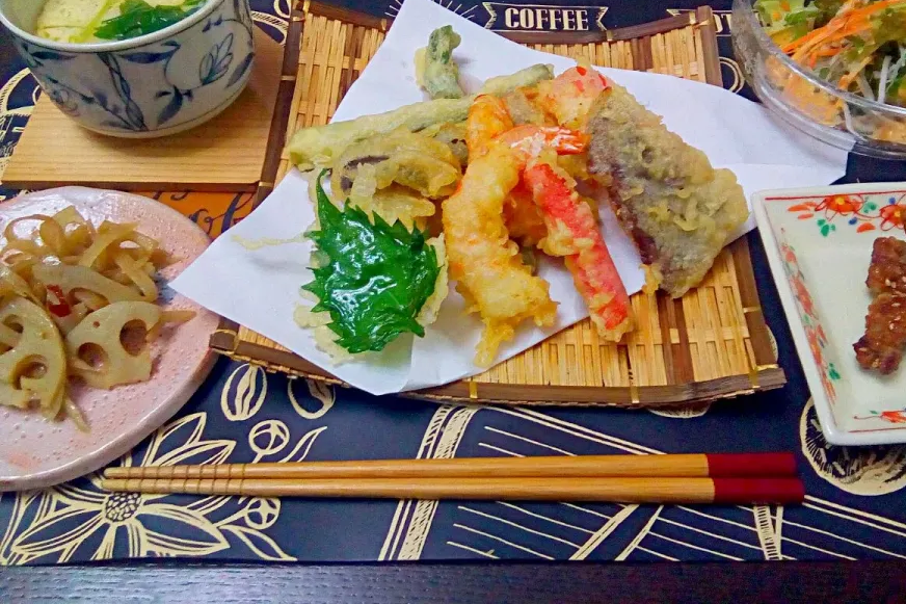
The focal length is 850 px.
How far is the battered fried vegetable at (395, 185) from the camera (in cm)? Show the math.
Edge pixels: (345, 149), (451, 193)
True size ≈ 4.2 cm
Size in pixels = sqrt((451 - 345)^2 + (193 - 149)^2) = 115 px
Depth = focal length * true size / size in pixels = 850 * 4.2 / 115 = 31.0 cm
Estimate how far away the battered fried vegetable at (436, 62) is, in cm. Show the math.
Edge pixels: (442, 26), (447, 98)
True size ≈ 3.1 cm
Size in pixels = sqrt((447 - 442)^2 + (98 - 26)^2) = 72 px
Depth = focal length * true size / size in pixels = 850 * 3.1 / 72 = 36.6 cm
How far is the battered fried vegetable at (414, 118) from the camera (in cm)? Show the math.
Edge pixels: (285, 150), (550, 77)
True size ≈ 11.2 cm
Size in pixels = sqrt((550 - 285)^2 + (150 - 77)^2) = 275 px
Depth = focal length * true size / size in pixels = 850 * 11.2 / 275 = 34.6 cm
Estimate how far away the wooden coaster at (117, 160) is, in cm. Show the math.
Edge pixels: (31, 113), (274, 113)
True size ≈ 10.2 cm
Size in pixels = 274 - 31 = 243 px
Depth = focal length * true size / size in pixels = 850 * 10.2 / 243 = 35.7 cm
